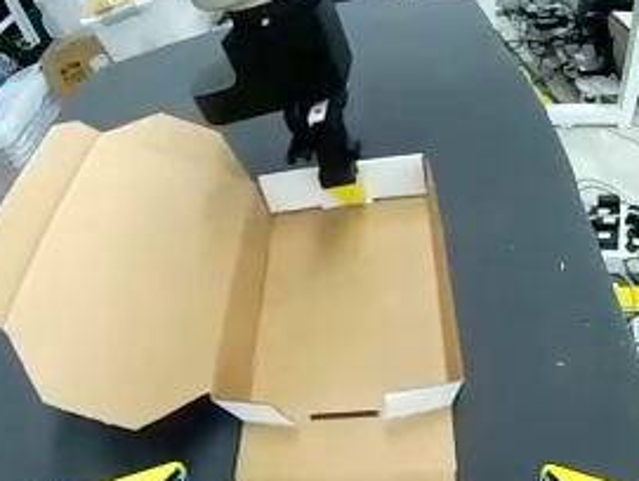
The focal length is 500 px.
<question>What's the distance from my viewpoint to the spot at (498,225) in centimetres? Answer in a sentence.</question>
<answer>It's 36.8cm away.</answer>
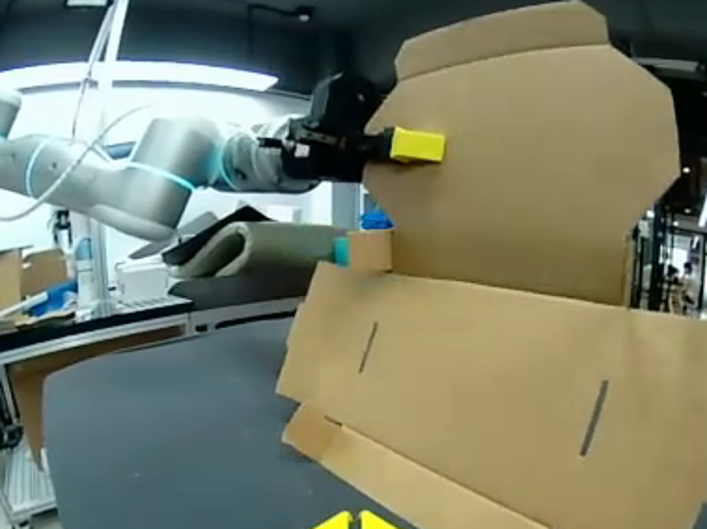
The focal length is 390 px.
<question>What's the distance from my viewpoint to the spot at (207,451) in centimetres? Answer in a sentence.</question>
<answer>It's 29.9cm away.</answer>
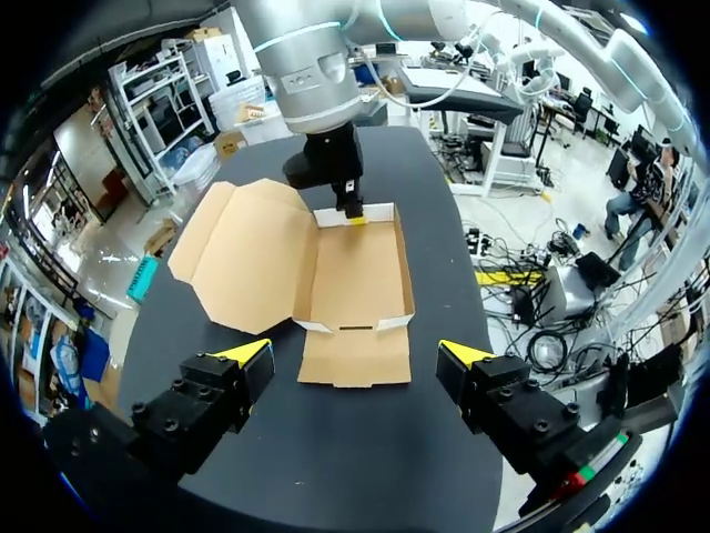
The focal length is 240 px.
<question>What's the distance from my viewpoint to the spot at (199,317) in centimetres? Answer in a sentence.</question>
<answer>It's 33.3cm away.</answer>
